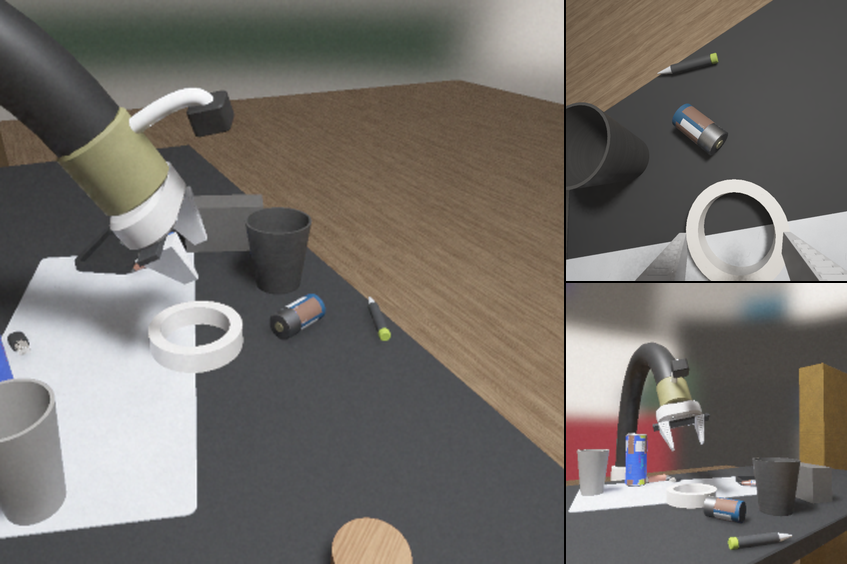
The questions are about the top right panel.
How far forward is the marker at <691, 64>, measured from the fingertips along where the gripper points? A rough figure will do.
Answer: About 0.19 meters
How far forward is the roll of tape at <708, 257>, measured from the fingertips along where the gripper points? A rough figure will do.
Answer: About 0.07 meters
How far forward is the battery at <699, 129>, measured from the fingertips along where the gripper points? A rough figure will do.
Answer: About 0.12 meters
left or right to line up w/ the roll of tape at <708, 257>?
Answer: Left
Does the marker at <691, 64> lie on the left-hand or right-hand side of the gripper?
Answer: Left
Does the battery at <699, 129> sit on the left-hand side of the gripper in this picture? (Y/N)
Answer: Y
